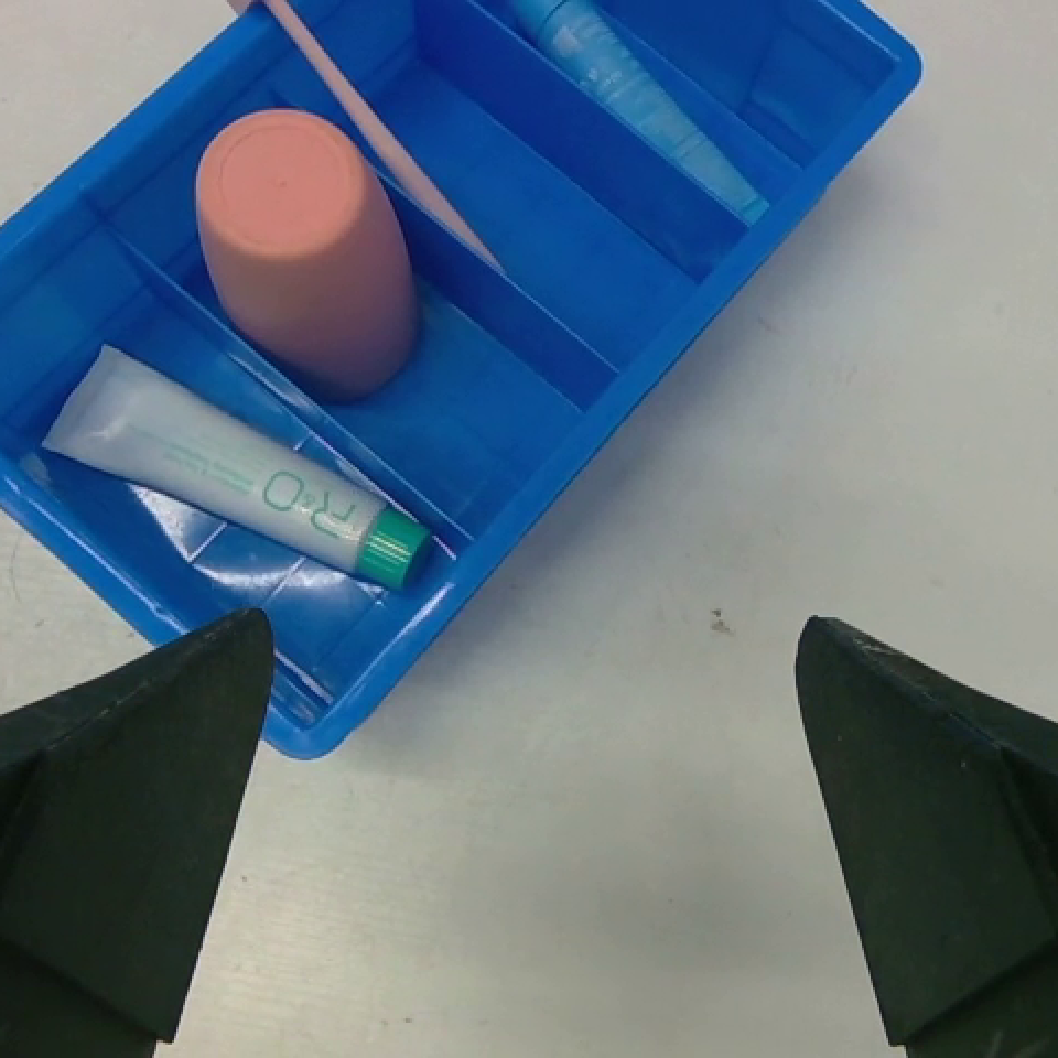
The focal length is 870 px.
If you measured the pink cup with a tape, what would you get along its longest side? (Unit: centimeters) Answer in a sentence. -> At full length, the pink cup measures close to 11.5 centimetres.
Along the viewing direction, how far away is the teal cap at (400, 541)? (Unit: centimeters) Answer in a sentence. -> From where the picture was taken, the teal cap at (400, 541) is about 32.8 centimetres away.
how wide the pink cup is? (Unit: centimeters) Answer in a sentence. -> The pink cup is approximately 6.5 centimetres in width.
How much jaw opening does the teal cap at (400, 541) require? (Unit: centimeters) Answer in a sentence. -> The teal cap at (400, 541) measures 2.3 centimetres across.
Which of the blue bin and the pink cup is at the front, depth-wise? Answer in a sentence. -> Out of the blue bin and the pink cup, closest to the camera is the pink cup.
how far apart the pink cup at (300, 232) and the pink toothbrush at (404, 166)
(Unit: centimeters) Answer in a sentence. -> distance from the pink cup at (300, 232) to the pink toothbrush at (404, 166) is roughly 8.2 centimetres
